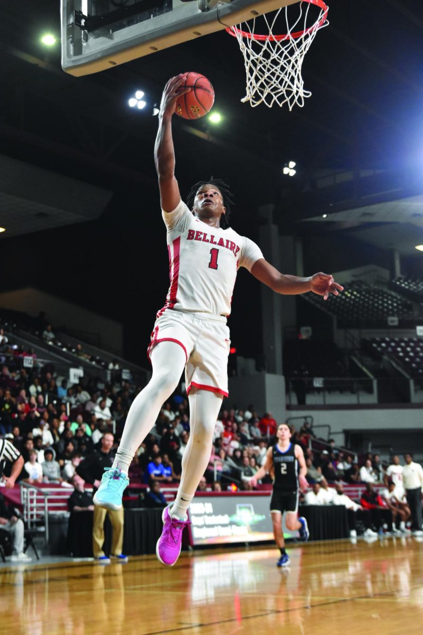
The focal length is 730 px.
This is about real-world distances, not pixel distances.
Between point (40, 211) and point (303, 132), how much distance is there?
8619mm

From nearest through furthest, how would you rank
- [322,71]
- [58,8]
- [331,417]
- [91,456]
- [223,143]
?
[91,456]
[58,8]
[322,71]
[223,143]
[331,417]

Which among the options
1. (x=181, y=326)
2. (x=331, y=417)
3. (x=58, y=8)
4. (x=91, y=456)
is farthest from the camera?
(x=331, y=417)

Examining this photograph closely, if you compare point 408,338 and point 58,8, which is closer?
point 58,8

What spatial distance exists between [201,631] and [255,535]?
35.9 feet

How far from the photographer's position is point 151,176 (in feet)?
78.7

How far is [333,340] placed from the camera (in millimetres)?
31094

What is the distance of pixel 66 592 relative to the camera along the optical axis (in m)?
7.43

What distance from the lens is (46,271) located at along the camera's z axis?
30.0m

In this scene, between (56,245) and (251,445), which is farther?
(56,245)

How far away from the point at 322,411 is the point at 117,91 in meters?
14.4

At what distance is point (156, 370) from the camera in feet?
14.6

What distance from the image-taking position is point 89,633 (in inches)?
196

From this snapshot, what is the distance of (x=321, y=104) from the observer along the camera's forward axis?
69.7 ft

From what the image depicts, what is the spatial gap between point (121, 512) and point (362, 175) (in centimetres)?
1824

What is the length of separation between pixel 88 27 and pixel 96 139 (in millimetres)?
16781

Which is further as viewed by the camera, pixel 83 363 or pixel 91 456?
pixel 83 363

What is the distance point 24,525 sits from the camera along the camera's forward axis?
12.9m

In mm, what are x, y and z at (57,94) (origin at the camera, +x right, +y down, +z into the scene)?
(-3910, -5654, 18578)

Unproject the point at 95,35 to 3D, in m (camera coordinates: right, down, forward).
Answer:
(-0.93, -2.28, 5.91)

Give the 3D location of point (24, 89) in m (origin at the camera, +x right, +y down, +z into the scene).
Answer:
(-4.76, -5.78, 18.59)

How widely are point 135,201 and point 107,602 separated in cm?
2032

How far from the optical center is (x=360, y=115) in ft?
72.3
